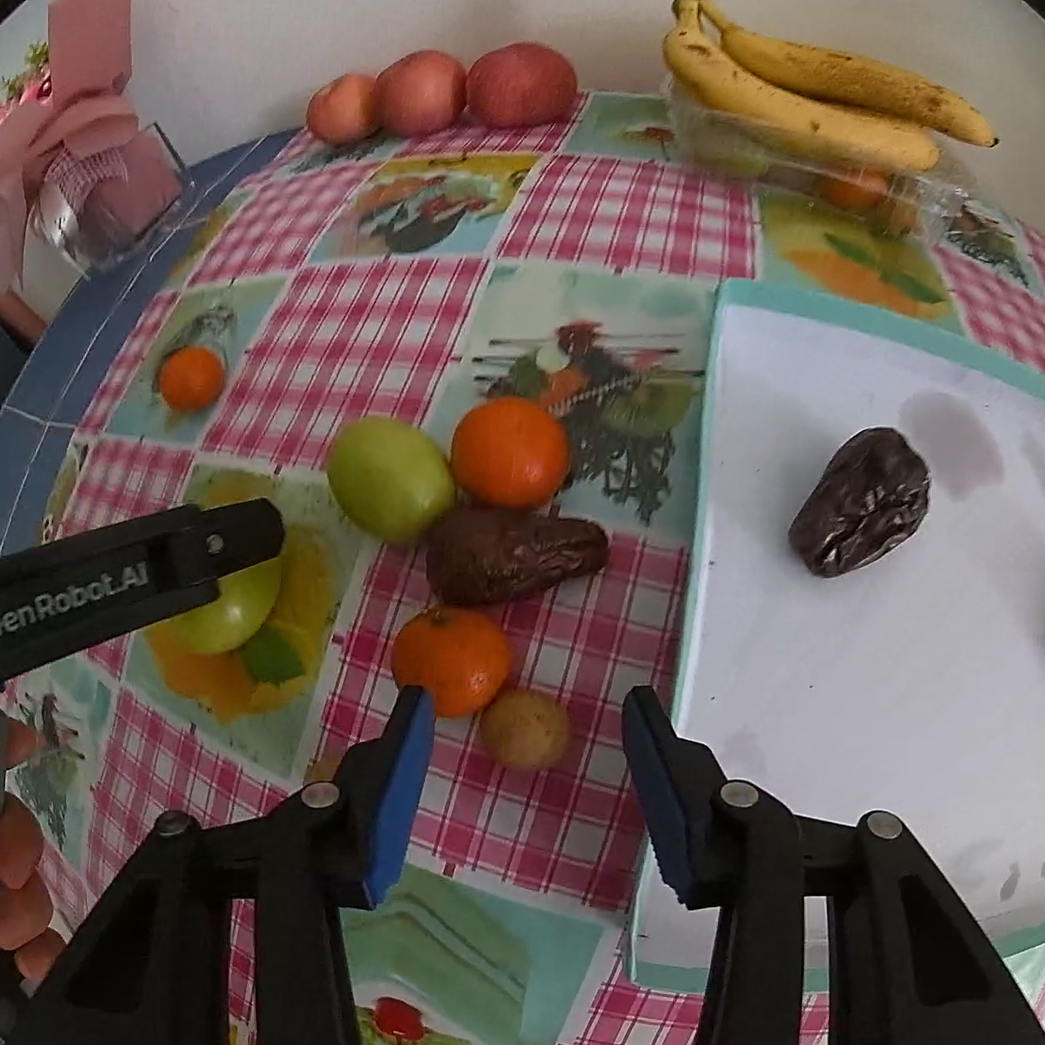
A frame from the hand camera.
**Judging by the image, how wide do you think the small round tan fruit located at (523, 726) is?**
25 mm

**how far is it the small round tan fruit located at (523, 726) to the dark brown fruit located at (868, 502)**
119 mm

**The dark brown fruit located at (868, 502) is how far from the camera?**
124 mm

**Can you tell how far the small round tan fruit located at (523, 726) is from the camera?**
133 mm

